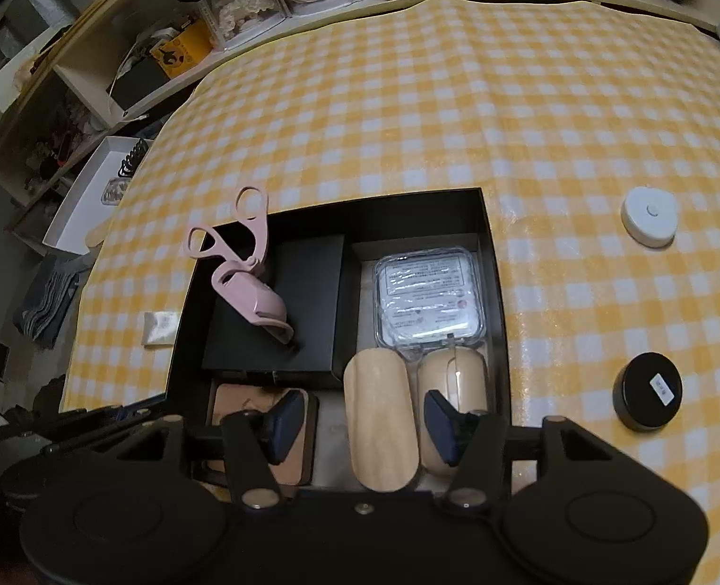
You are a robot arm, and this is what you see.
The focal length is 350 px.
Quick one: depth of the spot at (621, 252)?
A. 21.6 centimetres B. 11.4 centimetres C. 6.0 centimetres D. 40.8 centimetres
A
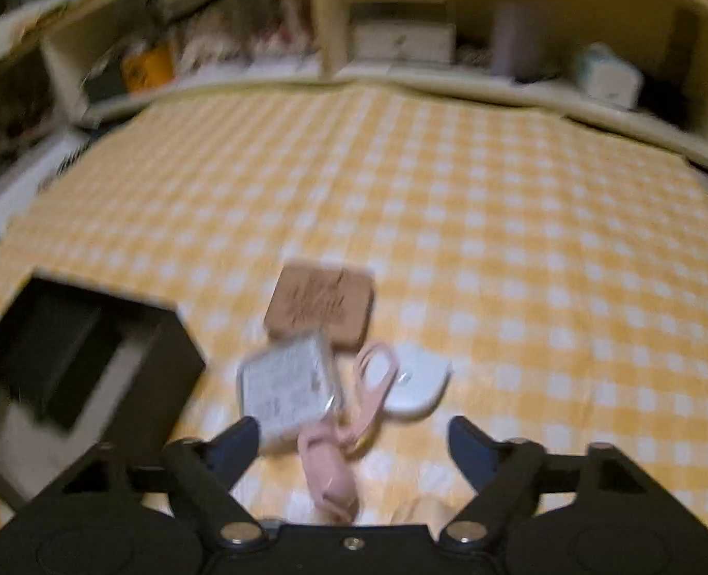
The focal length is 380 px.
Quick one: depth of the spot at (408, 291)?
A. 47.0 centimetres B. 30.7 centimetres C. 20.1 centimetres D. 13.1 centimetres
B
